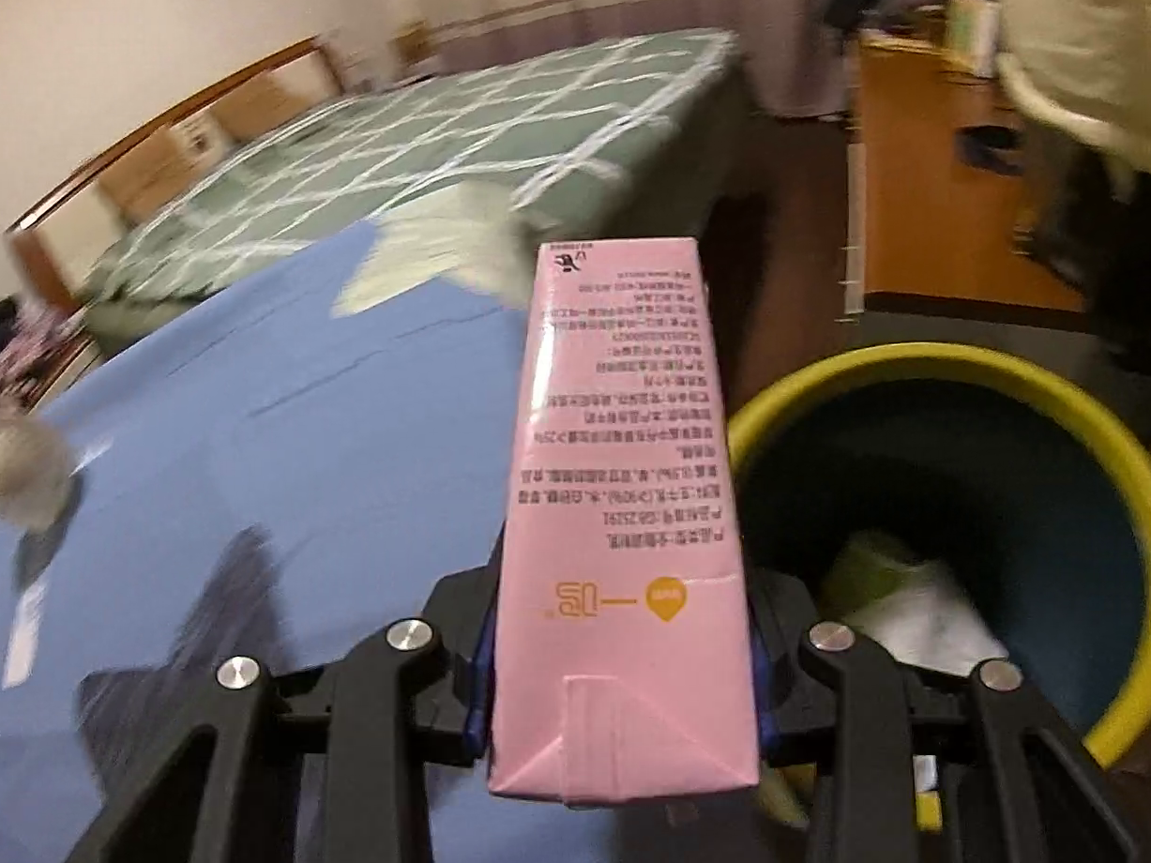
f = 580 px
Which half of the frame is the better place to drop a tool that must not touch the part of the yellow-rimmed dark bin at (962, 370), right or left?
Left
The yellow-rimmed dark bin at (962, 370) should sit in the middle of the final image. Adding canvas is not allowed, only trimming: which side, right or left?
Left
